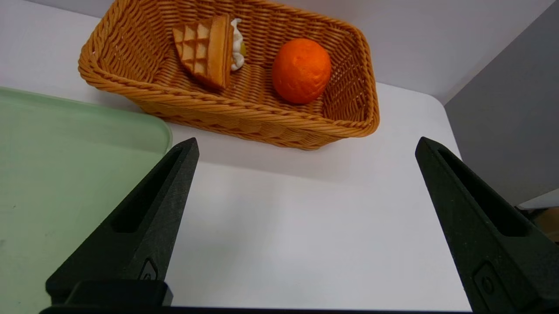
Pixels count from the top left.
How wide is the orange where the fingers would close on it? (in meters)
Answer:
0.069 m
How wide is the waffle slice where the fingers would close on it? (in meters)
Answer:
0.063 m
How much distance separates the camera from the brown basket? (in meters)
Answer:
0.312 m
